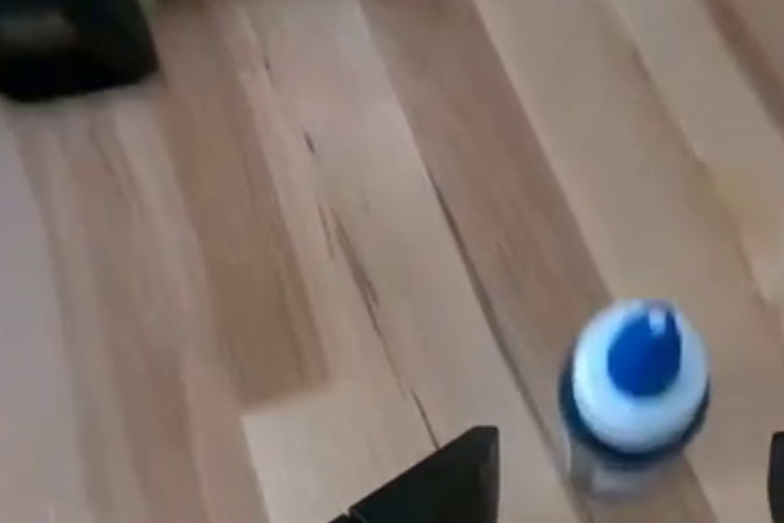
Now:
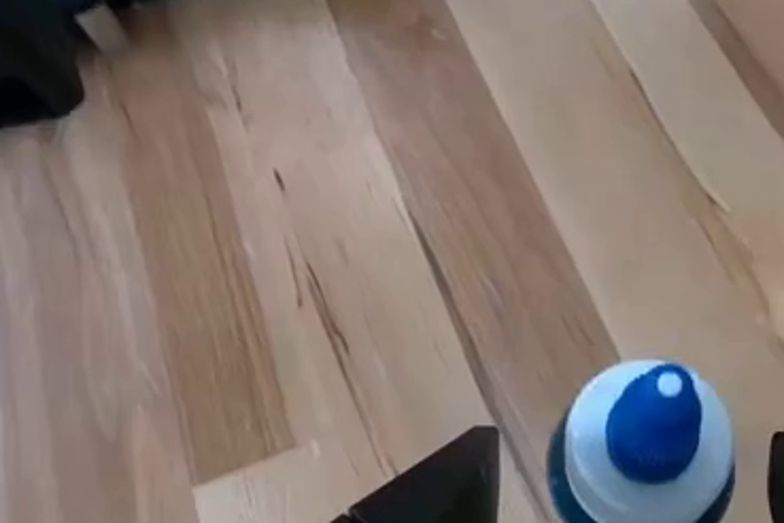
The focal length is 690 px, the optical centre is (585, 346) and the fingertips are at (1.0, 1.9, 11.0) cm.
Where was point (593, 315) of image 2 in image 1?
[592, 264]
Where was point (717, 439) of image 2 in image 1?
[694, 364]
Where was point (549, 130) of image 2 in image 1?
[555, 98]
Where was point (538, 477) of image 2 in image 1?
[546, 409]
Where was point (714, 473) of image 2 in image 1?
[692, 393]
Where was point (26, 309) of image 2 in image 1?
[80, 249]
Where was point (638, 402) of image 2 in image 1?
[637, 336]
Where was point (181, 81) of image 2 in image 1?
[213, 46]
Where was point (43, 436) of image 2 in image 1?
[105, 370]
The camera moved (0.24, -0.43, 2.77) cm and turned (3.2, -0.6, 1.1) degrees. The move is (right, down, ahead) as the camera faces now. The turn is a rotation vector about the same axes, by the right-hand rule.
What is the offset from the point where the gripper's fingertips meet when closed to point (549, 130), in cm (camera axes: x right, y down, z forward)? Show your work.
Same point in image 1: (555, 98)
Lens distortion: small
With the camera's turn undone = (555, 98) rotated by (-3.2, 0.6, -1.1) degrees = (558, 141)
Parallax in y = 141 - 130 = 11 px
Pixels from centre = 141 - 346 = -205 px
Depth = (focal length * move down - pixels from centre * move ahead) / parallax = (690 * (-0.43) - (-205) * 2.77) / 11 = (-296.7 - (-567.85)) / 11 = 271.15 / 11 = 24.6 cm
Right of the camera = (x - centre x) * depth / focal length = (549 - 585) * 24.6 / 690 = -1.3 cm
Down from the camera = (y - centre y) * depth / focal length = (130 - 346) * 24.6 / 690 = -7.7 cm
Offset = (right, down, depth) - fingertips = (-1.3, -7.7, 24.6) - (1.0, 1.9, 11.0) = (-2.3, -9.6, 13.6) cm
Between the fingers? no
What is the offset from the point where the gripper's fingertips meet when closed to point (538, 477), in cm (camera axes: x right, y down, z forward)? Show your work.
Same point in image 1: (546, 409)
Lens distortion: small
With the camera's turn undone = (546, 409) rotated by (-3.2, 0.6, -1.1) degrees = (555, 449)
Parallax in y = 449 - 477 = -28 px
Pixels from centre = 449 - 346 = 103 px
Depth = (focal length * move down - pixels from centre * move ahead) / parallax = (690 * (-0.43) - 103 * 2.77) / (-28) = (-296.7 - 285.31) / (-28) = -582.01 / (-28) = 20.8 cm
Right of the camera = (x - centre x) * depth / focal length = (538 - 585) * 20.8 / 690 = -1.4 cm
Down from the camera = (y - centre y) * depth / focal length = (477 - 346) * 20.8 / 690 = 3.9 cm
Offset = (right, down, depth) - fingertips = (-1.4, 3.9, 20.8) - (1.0, 1.9, 11.0) = (-2.4, 2.0, 9.8) cm
Between the fingers? no
